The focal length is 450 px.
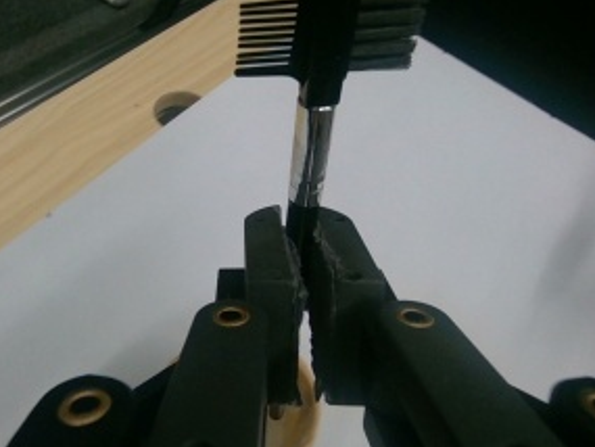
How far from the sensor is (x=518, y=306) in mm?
345

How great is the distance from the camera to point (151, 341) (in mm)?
262

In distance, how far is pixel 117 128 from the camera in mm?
363

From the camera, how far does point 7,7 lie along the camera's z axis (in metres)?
1.381

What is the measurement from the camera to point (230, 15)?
0.473 meters

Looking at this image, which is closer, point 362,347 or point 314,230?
point 362,347

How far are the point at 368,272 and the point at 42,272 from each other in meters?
0.250

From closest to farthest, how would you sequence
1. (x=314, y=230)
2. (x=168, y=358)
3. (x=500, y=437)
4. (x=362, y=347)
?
(x=500, y=437)
(x=362, y=347)
(x=314, y=230)
(x=168, y=358)

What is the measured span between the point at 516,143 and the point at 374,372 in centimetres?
42.0

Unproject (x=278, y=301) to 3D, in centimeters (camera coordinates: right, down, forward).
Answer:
(-0.4, 1.4, 8.1)

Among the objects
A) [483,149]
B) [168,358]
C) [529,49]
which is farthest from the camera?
[529,49]

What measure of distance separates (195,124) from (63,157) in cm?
10.6

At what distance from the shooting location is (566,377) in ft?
1.096

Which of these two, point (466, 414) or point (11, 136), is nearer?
point (466, 414)

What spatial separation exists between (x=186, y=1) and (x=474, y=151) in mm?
1452

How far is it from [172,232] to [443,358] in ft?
0.855

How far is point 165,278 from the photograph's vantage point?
285mm

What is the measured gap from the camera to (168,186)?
0.321m

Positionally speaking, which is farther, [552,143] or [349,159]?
[552,143]

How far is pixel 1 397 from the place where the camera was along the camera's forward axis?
22.7cm

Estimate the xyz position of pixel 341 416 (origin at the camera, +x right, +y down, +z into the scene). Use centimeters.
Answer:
(2.5, 11.3, 27.0)

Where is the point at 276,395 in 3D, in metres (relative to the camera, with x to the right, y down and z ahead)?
(-0.004, 0.031, 0.083)

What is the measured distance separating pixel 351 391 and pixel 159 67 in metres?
0.397
